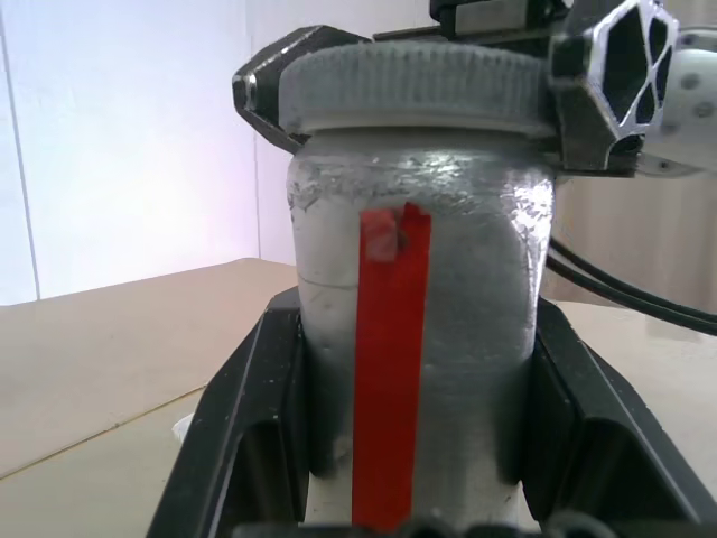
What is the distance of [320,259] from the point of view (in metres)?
0.065

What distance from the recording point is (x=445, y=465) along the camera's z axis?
67 millimetres

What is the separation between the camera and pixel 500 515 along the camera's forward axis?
73mm

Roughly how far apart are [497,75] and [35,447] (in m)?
0.319

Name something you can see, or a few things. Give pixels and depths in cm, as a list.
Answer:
- jar (417,346): 6.2 cm

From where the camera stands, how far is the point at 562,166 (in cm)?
6.6

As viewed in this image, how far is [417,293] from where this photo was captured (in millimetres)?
61

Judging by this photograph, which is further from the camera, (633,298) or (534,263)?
(633,298)

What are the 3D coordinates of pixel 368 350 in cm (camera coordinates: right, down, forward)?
(0.1, 1.1, 6.3)

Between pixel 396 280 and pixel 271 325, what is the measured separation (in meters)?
0.025

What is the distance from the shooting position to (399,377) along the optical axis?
6.3 cm

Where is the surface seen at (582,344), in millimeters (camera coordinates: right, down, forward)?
(35, 12, 70)

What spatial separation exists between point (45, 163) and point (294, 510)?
2.258 feet

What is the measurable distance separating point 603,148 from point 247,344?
61mm

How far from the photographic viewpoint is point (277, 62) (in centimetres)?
8.1

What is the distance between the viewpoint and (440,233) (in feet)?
0.198

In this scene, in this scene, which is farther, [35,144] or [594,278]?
[35,144]

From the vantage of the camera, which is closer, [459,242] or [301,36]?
[459,242]
